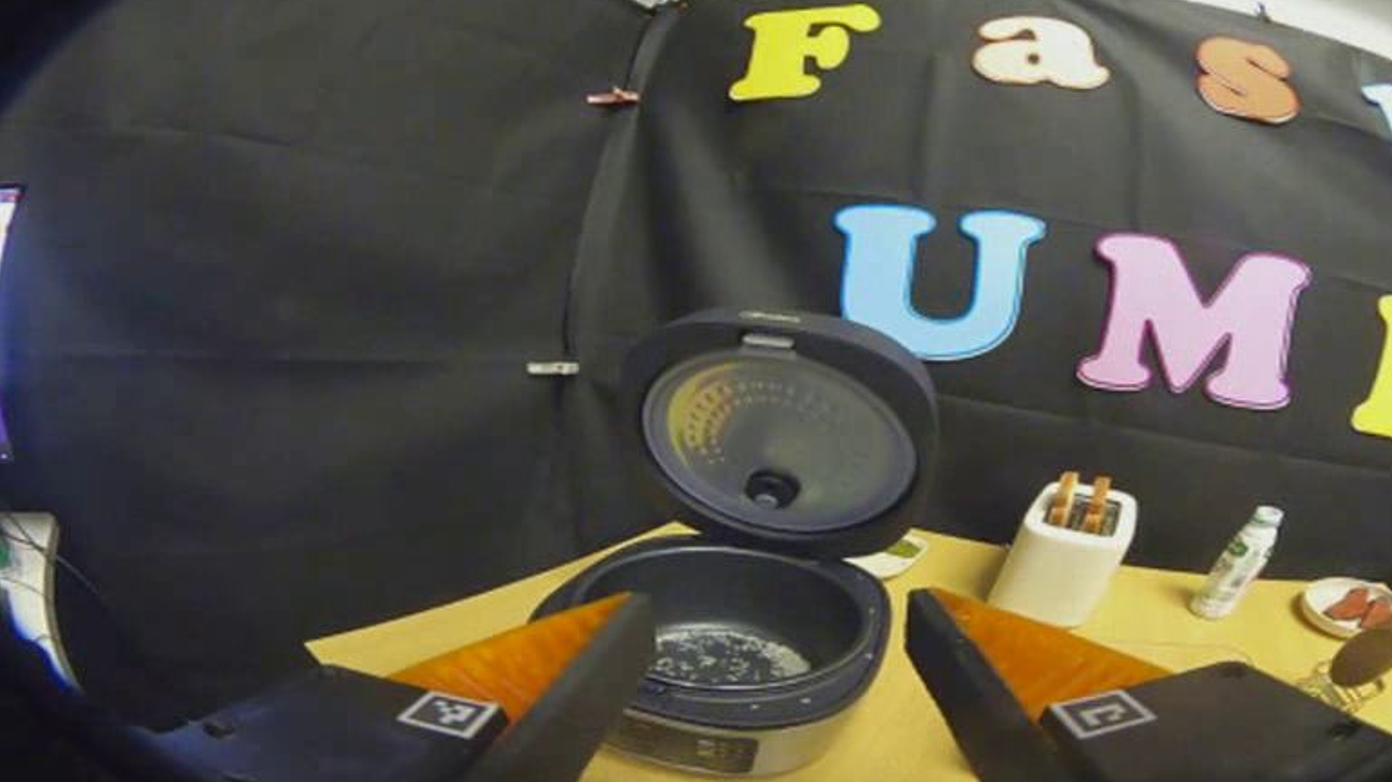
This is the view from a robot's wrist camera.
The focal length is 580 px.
| width of the lid at (x=786, y=397) | 22.8 centimetres. |
